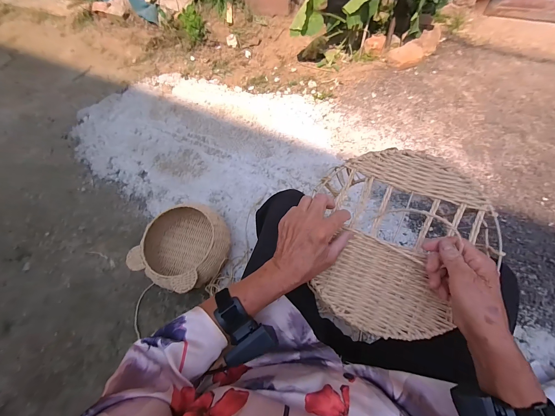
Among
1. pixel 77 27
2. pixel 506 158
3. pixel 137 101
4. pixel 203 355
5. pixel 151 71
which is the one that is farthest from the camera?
pixel 77 27

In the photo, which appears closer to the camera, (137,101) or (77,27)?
(137,101)

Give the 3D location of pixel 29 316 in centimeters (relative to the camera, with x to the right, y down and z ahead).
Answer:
(-85.2, 37.3, 88.4)

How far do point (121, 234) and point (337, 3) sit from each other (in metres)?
2.31

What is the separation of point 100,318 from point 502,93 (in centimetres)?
222.2

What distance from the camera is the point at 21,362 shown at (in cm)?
81.8

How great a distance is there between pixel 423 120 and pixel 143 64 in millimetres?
1746

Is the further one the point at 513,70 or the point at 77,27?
the point at 77,27

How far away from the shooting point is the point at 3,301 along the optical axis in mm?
886

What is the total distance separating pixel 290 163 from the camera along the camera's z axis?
118.9 cm

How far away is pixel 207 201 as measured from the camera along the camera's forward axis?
43.07 inches

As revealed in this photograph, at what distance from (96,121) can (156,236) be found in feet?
2.82

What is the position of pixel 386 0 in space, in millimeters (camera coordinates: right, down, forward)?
(783, -1490, 1847)

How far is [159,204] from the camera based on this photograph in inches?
42.78

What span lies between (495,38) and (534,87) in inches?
18.37

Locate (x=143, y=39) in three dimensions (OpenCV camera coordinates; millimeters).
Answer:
(-983, -1244, 1893)

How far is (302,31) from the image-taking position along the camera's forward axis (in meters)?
1.34

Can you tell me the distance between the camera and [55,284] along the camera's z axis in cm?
93.2

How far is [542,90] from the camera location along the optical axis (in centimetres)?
155.0

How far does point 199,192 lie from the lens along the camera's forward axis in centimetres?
112.1

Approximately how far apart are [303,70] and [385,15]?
0.85m

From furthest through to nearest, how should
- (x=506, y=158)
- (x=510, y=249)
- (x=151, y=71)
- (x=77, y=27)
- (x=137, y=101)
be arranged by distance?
(x=77, y=27) > (x=151, y=71) > (x=137, y=101) > (x=506, y=158) > (x=510, y=249)

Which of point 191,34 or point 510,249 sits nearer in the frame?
point 510,249
